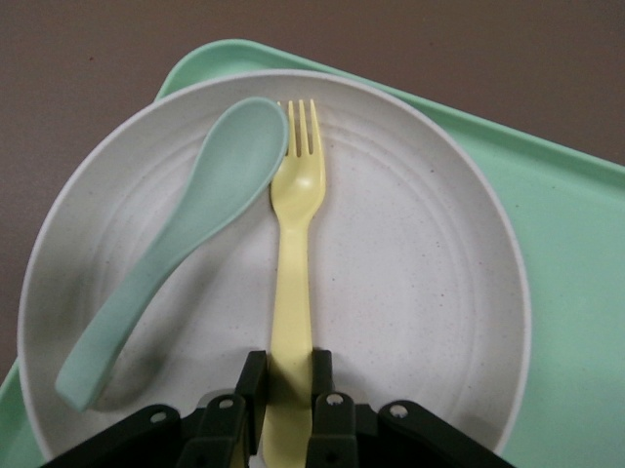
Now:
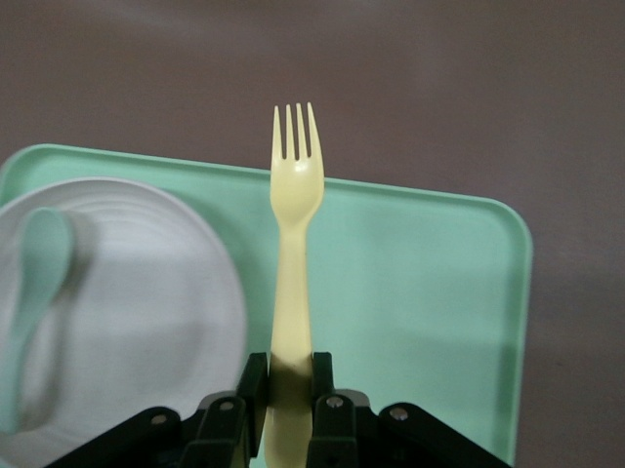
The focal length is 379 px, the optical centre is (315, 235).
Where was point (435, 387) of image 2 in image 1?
out of view
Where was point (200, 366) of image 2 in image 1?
hidden
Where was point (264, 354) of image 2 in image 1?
on the gripper
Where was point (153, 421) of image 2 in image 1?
on the gripper
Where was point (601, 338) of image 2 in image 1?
out of view
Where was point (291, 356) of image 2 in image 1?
moved
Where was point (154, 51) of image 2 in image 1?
out of view
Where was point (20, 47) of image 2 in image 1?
out of view
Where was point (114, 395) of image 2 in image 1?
hidden
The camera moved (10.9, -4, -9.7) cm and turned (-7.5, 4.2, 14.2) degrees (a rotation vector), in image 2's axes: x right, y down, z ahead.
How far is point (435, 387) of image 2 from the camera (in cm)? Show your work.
Same point in image 1: out of view, so can't triangulate
Depth by eye ≈ 26.5 cm
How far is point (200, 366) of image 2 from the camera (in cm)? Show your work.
Same point in image 1: hidden, so can't triangulate
Depth by eye ≈ 26.2 cm
